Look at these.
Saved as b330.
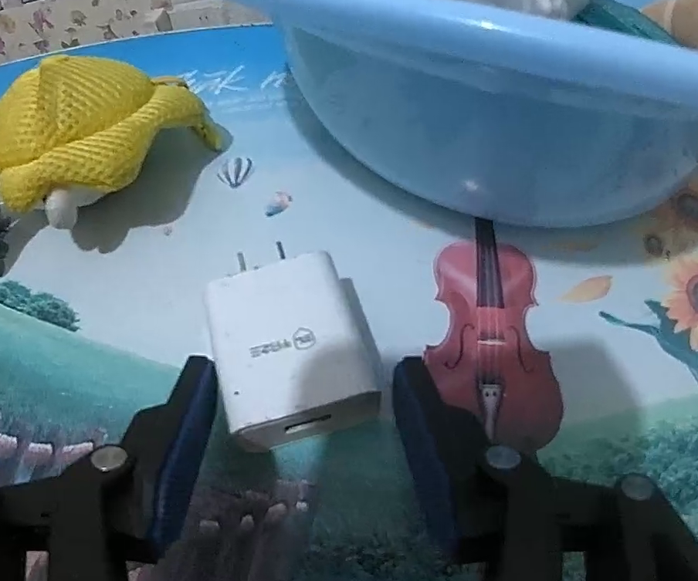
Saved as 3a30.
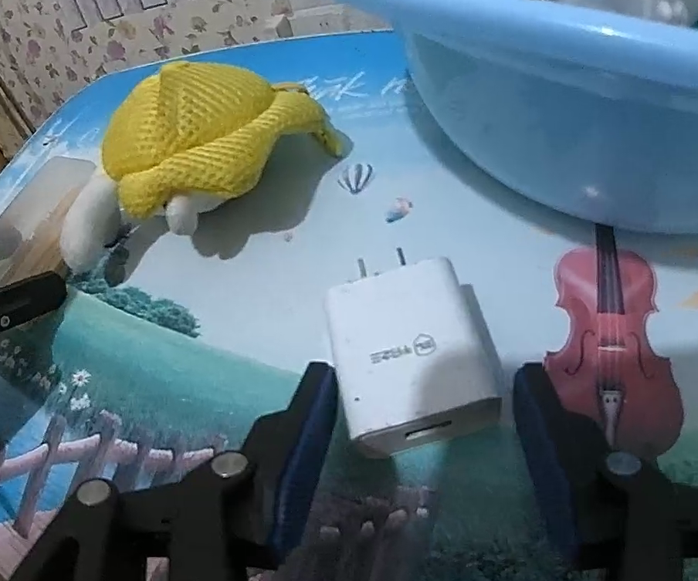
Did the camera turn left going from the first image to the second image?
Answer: yes
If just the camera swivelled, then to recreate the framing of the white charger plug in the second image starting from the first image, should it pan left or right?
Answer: left
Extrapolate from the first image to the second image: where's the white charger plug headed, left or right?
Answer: right
